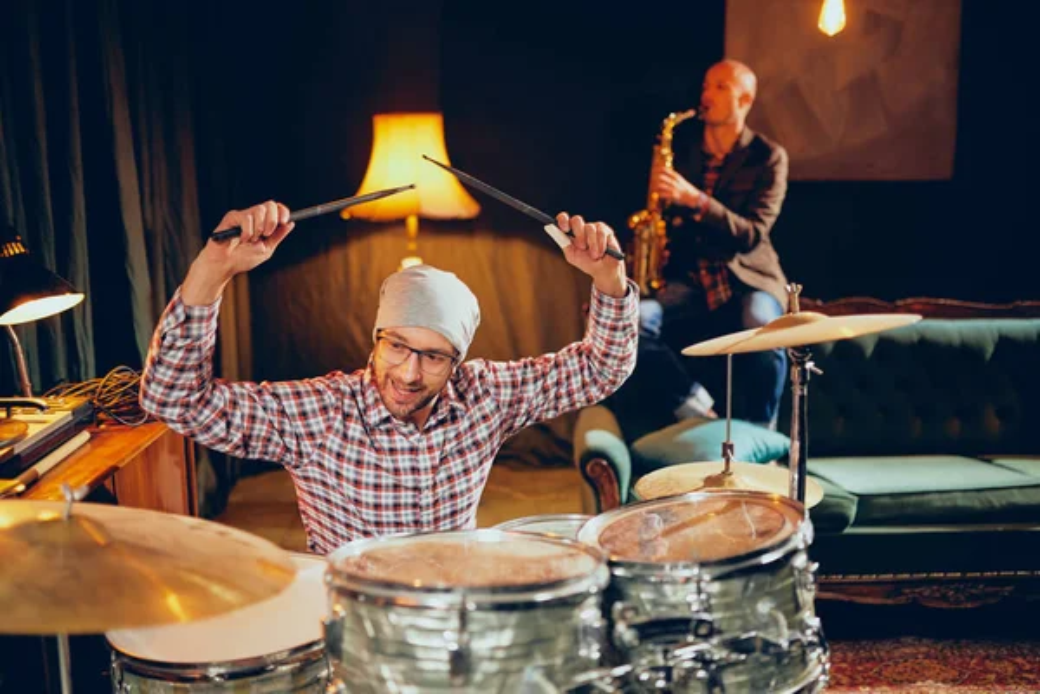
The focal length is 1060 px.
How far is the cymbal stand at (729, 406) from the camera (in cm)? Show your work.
Edge pixels: (728, 354), (728, 474)
Actual span ≈ 25.2 cm
Span in the image = 474 - 354 = 120 px
Distance from the camera = focal length · actual span / span in the image = 1060 · 25.2 / 120 = 222.6 cm
